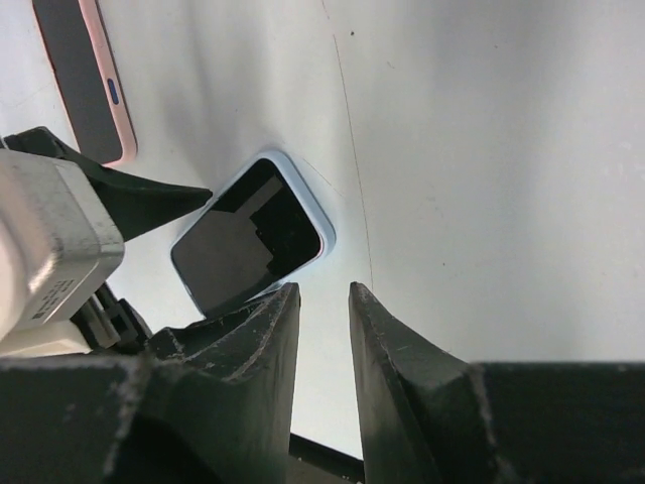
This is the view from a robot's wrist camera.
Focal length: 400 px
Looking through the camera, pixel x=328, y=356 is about 28.0 centimetres away.
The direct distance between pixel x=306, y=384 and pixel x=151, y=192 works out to 17.8 centimetres.
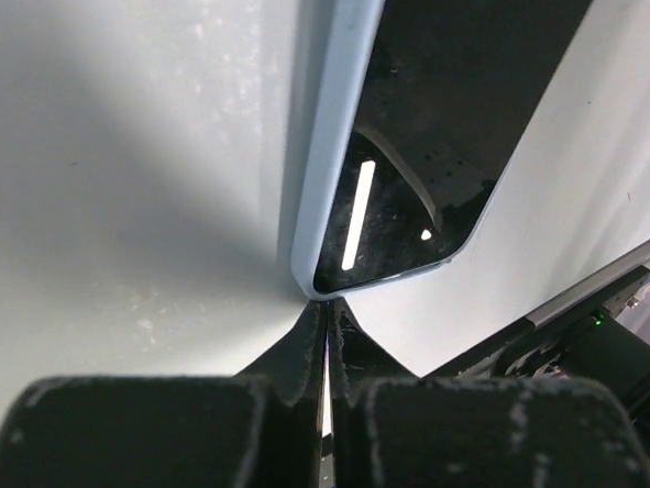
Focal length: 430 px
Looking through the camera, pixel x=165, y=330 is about 12.0 centimetres away.
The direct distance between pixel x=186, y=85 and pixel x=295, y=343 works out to 5.8 centimetres.
